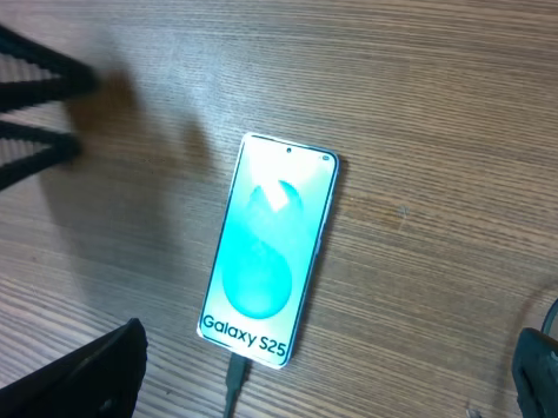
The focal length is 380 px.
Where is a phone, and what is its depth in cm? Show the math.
Location: (285, 170)
Edge pixels: (242, 355), (293, 143)
Size in the image = √((293 − 242)² + (355 − 143)²) = 218 px
Actual size ≈ 14.6 cm
Distance = focal length × actual size ÷ size in the image = 380 × 14.6 ÷ 218 = 25.4 cm
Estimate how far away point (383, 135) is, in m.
0.243
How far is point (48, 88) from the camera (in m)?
0.216
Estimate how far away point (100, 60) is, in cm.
29.5
